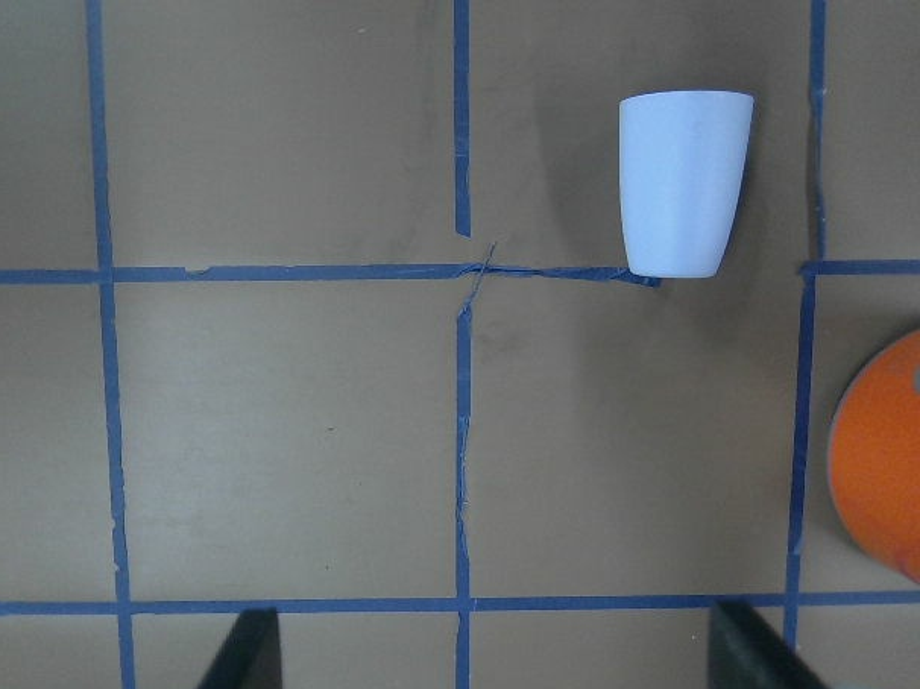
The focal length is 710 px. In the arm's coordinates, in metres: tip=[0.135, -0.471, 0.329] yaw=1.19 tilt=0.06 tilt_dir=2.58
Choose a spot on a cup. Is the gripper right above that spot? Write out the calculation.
Cup: pixel (682, 137)
Going straight down, the gripper lands at: (454, 426)
Gap right in the picture ≈ 0.133 m
Gap up in the picture ≈ 0.175 m
Picture right, in the arm's axes = (cos(yaw), sin(yaw)) = (cos(1.19), sin(1.19)) = (0.372, 0.928)
Picture up, in the arm's axes = (-sin(yaw), cos(yaw)) = (-0.928, 0.372)
Move = gap right · picture right + gap up · picture up = 0.133 · (0.372, 0.928) + 0.175 · (-0.928, 0.372) = (-0.113, 0.189) m
Target = tip + move = (0.135, -0.471) + (-0.113, 0.189) = (0.022, -0.282) m
Distance to move = √((-0.113)² + 0.189²) = 0.220 m
Lined up (within 0.02 m)? 0.220 ≥ 0.02, so no
